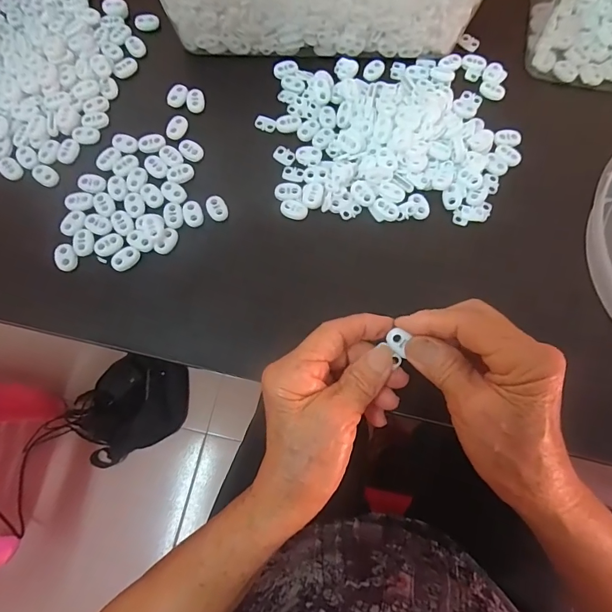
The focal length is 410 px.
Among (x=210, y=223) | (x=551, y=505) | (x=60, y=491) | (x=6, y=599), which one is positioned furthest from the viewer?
(x=6, y=599)

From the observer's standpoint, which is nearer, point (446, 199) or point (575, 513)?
point (575, 513)

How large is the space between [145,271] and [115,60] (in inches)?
8.21

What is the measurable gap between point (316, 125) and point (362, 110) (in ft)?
0.14

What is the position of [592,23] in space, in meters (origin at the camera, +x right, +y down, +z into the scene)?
(0.275, -0.270, 0.390)

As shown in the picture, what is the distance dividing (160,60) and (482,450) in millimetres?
421

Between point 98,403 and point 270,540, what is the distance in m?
0.91

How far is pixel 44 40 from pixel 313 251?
1.022 feet

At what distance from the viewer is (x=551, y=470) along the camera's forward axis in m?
0.20

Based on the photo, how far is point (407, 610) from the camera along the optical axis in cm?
28.5

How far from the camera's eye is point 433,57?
38.1 cm

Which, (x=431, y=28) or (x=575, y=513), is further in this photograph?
(x=431, y=28)

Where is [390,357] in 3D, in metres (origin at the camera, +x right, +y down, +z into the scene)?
(0.053, 0.032, 0.254)

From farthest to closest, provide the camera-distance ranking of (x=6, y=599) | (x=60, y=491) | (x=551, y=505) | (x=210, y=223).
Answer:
(x=6, y=599)
(x=60, y=491)
(x=210, y=223)
(x=551, y=505)

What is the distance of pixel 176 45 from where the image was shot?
391 millimetres

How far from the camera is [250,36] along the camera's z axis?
14.22 inches

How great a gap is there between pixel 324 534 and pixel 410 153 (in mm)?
348

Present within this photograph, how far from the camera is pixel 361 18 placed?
341mm

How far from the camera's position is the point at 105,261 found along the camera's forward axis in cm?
32.0

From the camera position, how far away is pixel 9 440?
1012 mm

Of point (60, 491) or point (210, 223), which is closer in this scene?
point (210, 223)

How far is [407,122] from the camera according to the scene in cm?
33.4

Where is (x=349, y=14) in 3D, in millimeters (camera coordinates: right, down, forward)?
(36, -242, 339)
